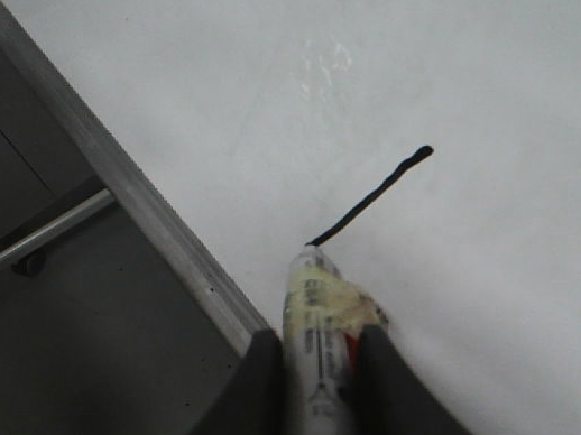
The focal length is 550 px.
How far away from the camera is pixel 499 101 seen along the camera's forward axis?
161mm

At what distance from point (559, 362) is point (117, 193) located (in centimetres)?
20.1

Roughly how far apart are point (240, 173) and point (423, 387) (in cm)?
14.7

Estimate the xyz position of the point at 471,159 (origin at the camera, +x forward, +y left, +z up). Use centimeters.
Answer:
(16.7, -5.6, 1.8)

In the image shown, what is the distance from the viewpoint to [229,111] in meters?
0.225

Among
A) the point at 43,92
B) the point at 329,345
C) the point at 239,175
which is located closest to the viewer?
the point at 329,345

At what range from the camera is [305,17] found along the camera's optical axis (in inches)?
7.93

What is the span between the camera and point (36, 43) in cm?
31.0

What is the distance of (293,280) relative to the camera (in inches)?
5.87

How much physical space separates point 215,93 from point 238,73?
1.4 centimetres

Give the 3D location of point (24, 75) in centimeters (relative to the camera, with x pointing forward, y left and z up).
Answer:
(31.3, 14.5, 7.7)

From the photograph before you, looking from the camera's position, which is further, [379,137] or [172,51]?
[172,51]

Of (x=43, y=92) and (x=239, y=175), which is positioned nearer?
(x=239, y=175)

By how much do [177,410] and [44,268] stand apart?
1.563 feet

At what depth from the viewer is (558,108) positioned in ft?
0.498

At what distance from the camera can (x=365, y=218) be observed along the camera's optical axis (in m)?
0.189

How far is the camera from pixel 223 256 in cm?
23.0

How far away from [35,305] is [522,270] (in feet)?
4.251

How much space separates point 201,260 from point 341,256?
70 millimetres

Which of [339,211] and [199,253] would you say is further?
[199,253]

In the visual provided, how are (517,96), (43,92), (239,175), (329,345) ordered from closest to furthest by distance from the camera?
(329,345), (517,96), (239,175), (43,92)

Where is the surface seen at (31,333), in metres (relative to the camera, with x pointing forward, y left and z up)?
(1.242, 0.564, -0.254)

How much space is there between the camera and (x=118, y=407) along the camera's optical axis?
1.140m
